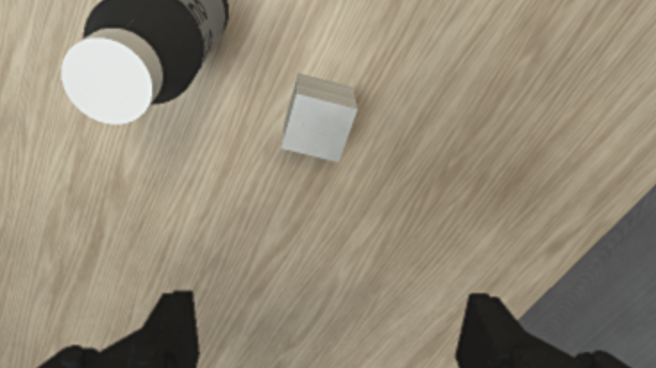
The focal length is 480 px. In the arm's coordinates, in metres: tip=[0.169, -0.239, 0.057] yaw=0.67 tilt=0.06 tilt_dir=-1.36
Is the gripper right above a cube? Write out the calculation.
Cube: at (319, 118)
Going straight down, the gripper lands at: (319, 104)
Offset right in the image ≈ 0.000 m
Offset up in the image ≈ -0.008 m
Image right, in the arm's axes = (cos(yaw), sin(yaw)) = (cos(0.67), sin(0.67)) = (0.784, 0.621)
Image up, in the arm's axes = (-sin(yaw), cos(yaw)) = (-0.621, 0.784)
Move = offset right × image right + offset up × image up = 0.000 × (0.784, 0.621) + (-0.008) × (-0.621, 0.784) = (0.005, -0.006) m
New position = tip + move = (0.169, -0.239) + (0.005, -0.006) = (0.174, -0.245) m
Distance to move = √(0.005² + (-0.006)²) = 0.008 m
Lined up (within 0.02 m)? 0.008 < 0.02, so yes
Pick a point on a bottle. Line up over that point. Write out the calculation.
Bottle: at (145, 43)
Going straight down, the gripper lands at: (319, 104)
Offset right in the image ≈ -0.062 m
Offset up in the image ≈ 0.052 m
Image right, in the arm's axes = (cos(yaw), sin(yaw)) = (cos(0.67), sin(0.67)) = (0.784, 0.621)
Image up, in the arm's axes = (-sin(yaw), cos(yaw)) = (-0.621, 0.784)
Move = offset right × image right + offset up × image up = -0.062 × (0.784, 0.621) + 0.052 × (-0.621, 0.784) = (-0.081, 0.002) m
New position = tip + move = (0.169, -0.239) + (-0.081, 0.002) = (0.088, -0.237) m
Distance to move = √((-0.081)² + 0.002²) = 0.081 m
Already lined up (within 0.02 m)? 0.081 ≥ 0.02, so no
